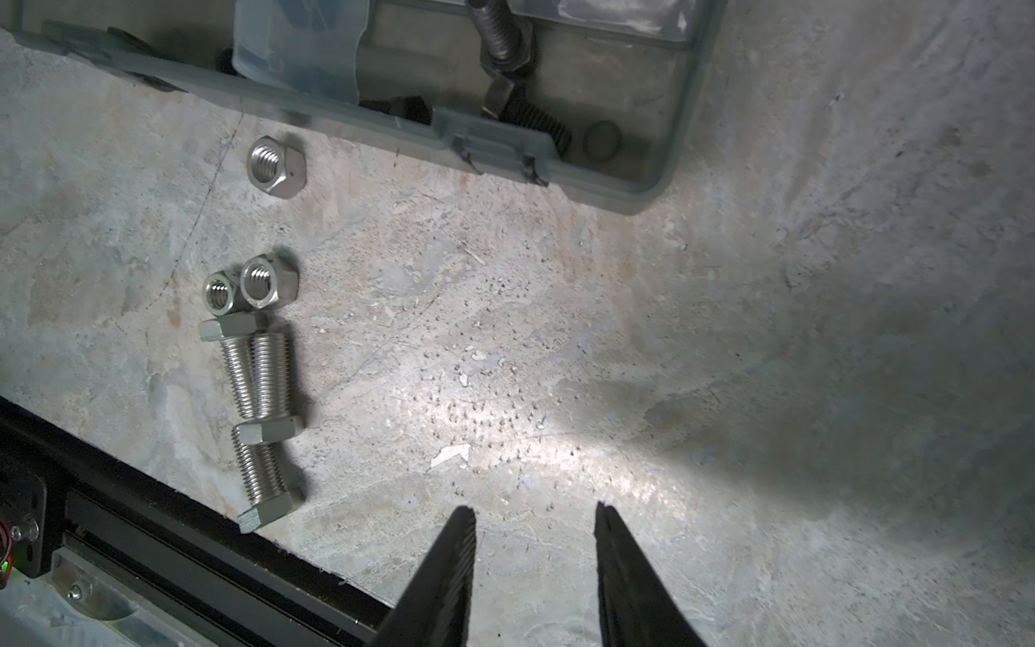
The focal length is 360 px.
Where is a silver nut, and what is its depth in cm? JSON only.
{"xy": [275, 163], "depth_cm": 18.1}
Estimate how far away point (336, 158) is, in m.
0.181
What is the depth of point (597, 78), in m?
0.147
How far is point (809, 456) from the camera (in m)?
0.137
